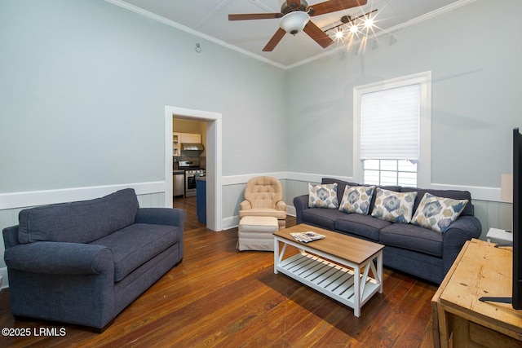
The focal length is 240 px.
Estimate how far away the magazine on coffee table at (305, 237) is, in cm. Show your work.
Edge pixels: (293, 238), (325, 235)
Real span ≈ 34.5 cm
Apparent span = √((325 - 293)² + (238 - 235)²) = 32 px
Distance from the camera = focal length · real span / apparent span = 240 · 34.5 / 32 = 258.8 cm
